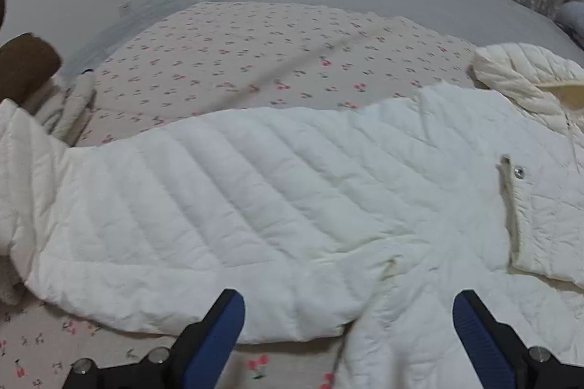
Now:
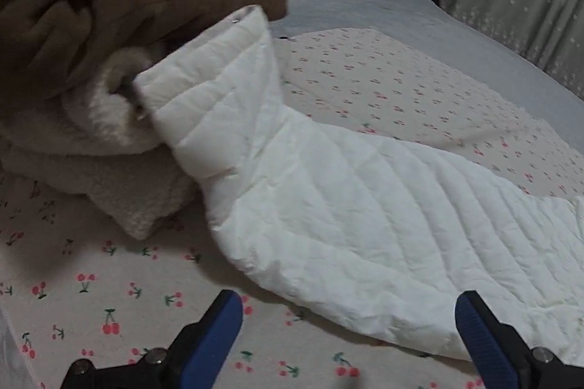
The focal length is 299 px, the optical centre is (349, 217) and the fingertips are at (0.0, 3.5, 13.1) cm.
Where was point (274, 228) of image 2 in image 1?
[67, 262]
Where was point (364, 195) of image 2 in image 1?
[116, 206]
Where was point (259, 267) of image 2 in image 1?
[58, 300]
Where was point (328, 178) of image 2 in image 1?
[94, 201]
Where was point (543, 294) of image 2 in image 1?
[335, 237]
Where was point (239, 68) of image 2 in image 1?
out of view
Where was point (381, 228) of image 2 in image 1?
[129, 231]
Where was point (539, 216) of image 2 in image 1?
[346, 135]
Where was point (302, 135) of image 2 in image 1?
[84, 167]
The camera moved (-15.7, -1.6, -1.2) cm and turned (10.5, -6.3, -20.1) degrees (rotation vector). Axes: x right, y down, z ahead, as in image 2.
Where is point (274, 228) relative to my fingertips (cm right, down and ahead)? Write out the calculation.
Match in image 1: (67, 262)
Lens distortion: too large to triangulate
Depth ≈ 17.4 cm
Right of the camera = (x - centre x) · depth / focal length = (274 - 349) · 17.4 / 299 = -4.4 cm
Down from the camera = (y - centre y) · depth / focal length = (228 - 217) · 17.4 / 299 = 0.6 cm
Offset = (right, down, depth) - fingertips = (-4.4, 0.6, 17.4) - (0.0, 3.5, 13.1) = (-4.4, -2.9, 4.3) cm
Between the fingers? no
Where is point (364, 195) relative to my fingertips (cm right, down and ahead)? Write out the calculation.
Match in image 1: (116, 206)
Lens distortion: too large to triangulate
Depth ≈ 21.0 cm
Right of the camera = (x - centre x) · depth / focal length = (364 - 349) · 21.0 / 299 = 1.1 cm
Down from the camera = (y - centre y) · depth / focal length = (195 - 217) · 21.0 / 299 = -1.5 cm
Offset = (right, down, depth) - fingertips = (1.1, -1.5, 21.0) - (0.0, 3.5, 13.1) = (1.1, -5.0, 7.9) cm
Between the fingers? no
